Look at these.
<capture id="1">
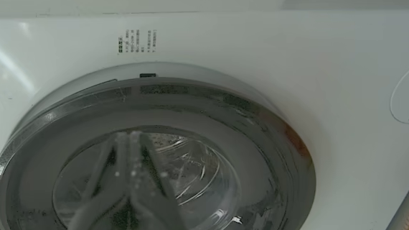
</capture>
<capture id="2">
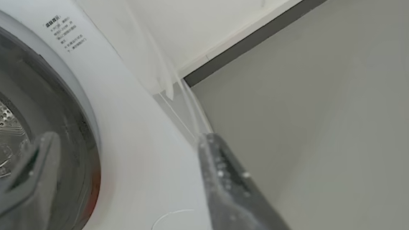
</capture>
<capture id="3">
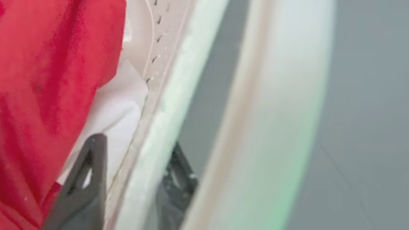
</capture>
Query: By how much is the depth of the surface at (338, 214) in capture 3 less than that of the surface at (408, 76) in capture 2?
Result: 542mm
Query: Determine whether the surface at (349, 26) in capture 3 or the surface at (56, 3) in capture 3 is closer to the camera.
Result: The surface at (56, 3) in capture 3
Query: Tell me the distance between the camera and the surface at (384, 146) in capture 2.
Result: 676mm
